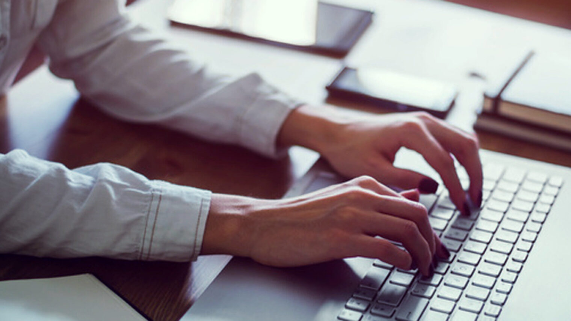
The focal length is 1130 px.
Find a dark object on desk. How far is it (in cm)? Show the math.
Pixel: (393, 91)
Opposite edges: (331, 82), (455, 98)
Size in pixels = √((455 - 331)² + (98 - 82)²) = 125 px
True size ≈ 12.5 cm
Depth = focal length × true size / size in pixels = 1130 × 12.5 / 125 = 113.0 cm
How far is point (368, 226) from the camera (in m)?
0.872
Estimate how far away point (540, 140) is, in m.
1.057
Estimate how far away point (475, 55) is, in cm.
121.8
